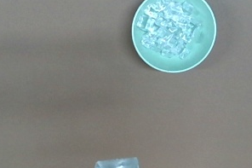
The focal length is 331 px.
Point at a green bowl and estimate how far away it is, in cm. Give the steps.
Position in the image: (207, 46)
Endpoints: (131, 30), (216, 30)
Span in the image = 216 - 131 = 85 px
Actual span: about 13.7 cm
Depth = focal length * actual span / span in the image = 331 * 13.7 / 85 = 53.3 cm
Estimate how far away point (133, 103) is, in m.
0.611
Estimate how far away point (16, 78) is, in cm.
60.4
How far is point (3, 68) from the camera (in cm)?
60.0
